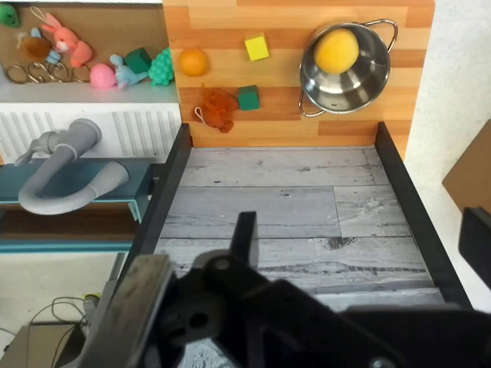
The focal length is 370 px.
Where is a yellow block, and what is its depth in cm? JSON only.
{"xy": [256, 47], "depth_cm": 54.5}
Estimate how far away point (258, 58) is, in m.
0.56
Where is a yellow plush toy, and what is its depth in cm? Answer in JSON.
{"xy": [336, 51], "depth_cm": 54.3}
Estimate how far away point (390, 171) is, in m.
0.57
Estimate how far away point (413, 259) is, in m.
0.42
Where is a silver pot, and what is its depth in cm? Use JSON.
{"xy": [367, 85], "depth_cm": 58.8}
